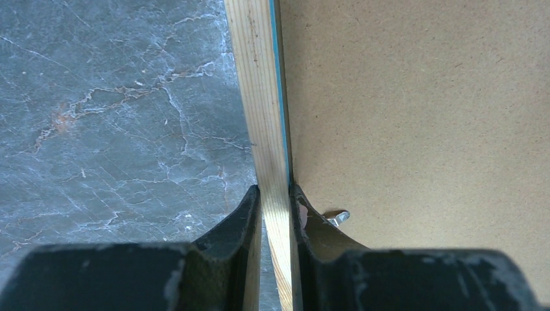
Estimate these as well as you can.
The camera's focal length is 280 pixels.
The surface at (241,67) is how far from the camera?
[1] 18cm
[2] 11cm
[2]
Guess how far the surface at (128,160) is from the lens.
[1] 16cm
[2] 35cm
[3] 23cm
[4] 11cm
[1]
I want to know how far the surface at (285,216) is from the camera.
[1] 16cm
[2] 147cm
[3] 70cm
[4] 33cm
[1]
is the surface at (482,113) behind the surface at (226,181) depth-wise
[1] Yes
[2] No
[2]
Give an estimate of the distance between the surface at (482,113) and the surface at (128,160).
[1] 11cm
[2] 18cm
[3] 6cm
[2]
